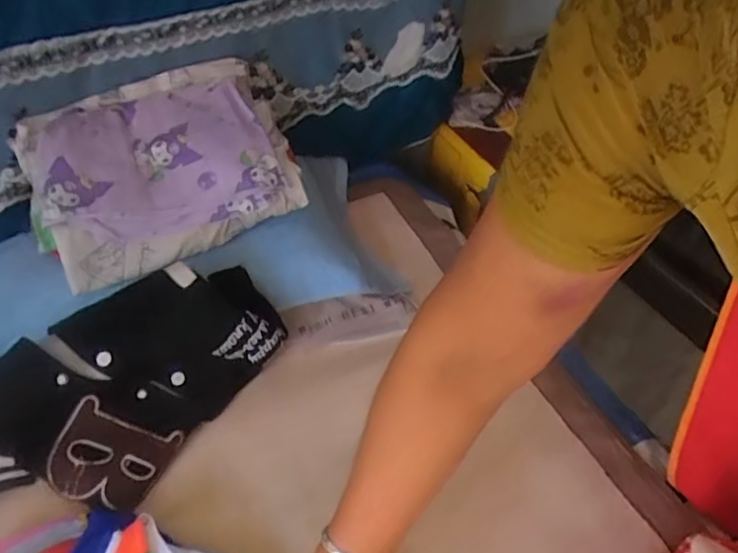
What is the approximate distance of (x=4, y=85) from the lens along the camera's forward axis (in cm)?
71.4

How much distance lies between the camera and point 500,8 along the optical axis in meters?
1.266

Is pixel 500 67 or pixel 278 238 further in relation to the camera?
pixel 500 67

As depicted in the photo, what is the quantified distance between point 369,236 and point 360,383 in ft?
1.110

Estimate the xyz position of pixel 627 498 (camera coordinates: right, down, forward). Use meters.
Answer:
(0.284, 0.244, 0.657)

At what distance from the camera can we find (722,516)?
62.7 centimetres

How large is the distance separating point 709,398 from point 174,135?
27.02 inches

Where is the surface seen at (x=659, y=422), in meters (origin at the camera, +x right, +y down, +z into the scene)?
(0.654, 0.328, 1.347)

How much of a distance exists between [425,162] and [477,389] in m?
0.824

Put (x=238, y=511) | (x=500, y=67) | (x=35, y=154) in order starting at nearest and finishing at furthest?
(x=238, y=511)
(x=35, y=154)
(x=500, y=67)

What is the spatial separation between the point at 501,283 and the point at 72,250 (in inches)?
23.24

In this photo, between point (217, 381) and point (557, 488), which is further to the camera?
point (217, 381)

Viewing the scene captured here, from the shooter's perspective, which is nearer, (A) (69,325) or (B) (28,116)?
(A) (69,325)

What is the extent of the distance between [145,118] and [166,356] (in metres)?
0.305

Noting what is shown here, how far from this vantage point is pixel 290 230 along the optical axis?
82.1 centimetres

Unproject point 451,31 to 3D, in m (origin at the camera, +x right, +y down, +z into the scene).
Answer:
(0.136, -0.403, 0.985)

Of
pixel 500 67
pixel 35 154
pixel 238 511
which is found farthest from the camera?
pixel 500 67

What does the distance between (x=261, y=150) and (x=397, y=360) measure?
1.553 feet

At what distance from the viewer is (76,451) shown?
2.199 feet

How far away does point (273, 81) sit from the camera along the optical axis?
0.864 metres

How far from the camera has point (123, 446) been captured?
67.9 cm

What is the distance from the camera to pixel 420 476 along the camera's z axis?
0.399 m

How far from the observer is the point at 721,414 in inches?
22.81
